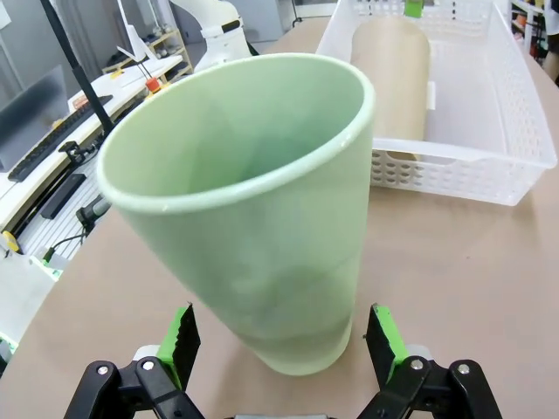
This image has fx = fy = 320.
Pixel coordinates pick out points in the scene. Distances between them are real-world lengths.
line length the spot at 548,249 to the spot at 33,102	1312 mm
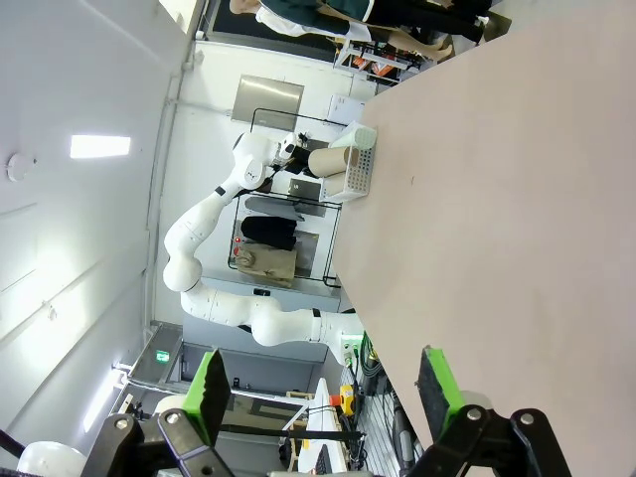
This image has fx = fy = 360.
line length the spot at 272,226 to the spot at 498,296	3974 mm
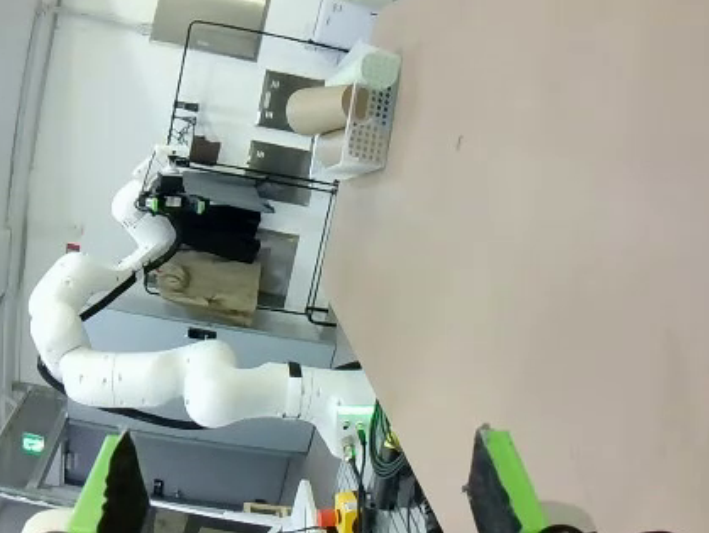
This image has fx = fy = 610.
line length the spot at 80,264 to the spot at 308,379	656 mm
